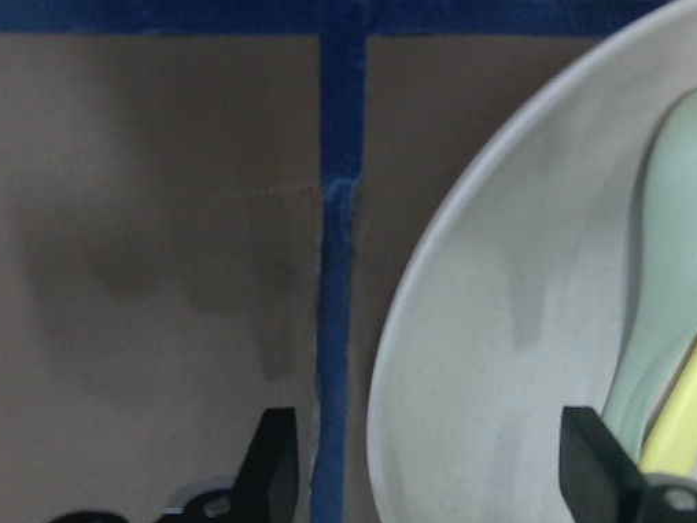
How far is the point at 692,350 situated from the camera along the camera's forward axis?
0.644ft

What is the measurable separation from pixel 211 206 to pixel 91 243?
2.7 cm

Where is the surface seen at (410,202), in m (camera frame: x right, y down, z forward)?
(0.015, -0.014, 0.158)

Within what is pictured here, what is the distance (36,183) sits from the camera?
0.14 meters

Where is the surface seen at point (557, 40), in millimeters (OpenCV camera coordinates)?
(49, -52, 151)

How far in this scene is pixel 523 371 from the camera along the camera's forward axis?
0.19m

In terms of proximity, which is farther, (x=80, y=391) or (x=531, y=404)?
(x=531, y=404)

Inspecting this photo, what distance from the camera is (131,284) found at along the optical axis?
0.15 m

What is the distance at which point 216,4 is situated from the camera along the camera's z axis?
0.13 meters

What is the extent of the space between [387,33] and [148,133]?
5.5 cm

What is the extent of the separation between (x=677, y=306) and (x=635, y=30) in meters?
0.08

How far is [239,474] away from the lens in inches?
4.69

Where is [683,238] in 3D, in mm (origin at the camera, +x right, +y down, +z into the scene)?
(88, -6, 164)

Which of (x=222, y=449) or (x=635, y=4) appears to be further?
(x=222, y=449)

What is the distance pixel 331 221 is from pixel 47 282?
0.210 feet

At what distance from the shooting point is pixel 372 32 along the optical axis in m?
0.14

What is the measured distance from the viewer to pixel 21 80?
12.7 centimetres

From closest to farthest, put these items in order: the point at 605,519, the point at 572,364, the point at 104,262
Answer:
the point at 605,519 < the point at 104,262 < the point at 572,364

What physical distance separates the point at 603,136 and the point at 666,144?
16 mm

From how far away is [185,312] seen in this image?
155 mm

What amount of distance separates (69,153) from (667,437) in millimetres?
190

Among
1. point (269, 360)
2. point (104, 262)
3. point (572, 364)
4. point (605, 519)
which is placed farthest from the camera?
point (572, 364)

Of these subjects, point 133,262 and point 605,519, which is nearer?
point 605,519
